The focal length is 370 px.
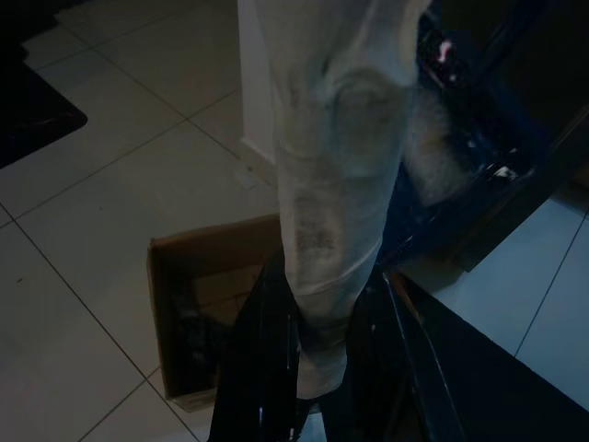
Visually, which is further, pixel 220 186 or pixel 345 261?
pixel 220 186

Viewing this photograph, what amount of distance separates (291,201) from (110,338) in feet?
2.616

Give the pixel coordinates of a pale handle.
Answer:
(336, 167)

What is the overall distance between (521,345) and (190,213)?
0.783 metres

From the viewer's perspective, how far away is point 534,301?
0.813m

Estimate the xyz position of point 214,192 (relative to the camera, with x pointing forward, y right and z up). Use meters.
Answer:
(0.912, -0.200, 0.076)

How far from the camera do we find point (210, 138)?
3.294 feet

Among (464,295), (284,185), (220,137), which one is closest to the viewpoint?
(284,185)

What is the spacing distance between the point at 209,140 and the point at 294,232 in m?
0.992

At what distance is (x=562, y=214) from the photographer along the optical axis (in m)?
0.947

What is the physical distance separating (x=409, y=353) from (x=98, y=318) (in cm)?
82.1

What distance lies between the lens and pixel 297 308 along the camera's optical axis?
7.2 centimetres

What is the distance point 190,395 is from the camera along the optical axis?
530mm

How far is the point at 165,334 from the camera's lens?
0.608 m

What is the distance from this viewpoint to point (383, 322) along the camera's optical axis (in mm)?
67

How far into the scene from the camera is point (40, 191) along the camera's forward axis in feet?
2.856

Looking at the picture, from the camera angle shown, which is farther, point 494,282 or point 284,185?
point 494,282

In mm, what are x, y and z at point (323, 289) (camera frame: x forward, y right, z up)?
(70, 5, -13)
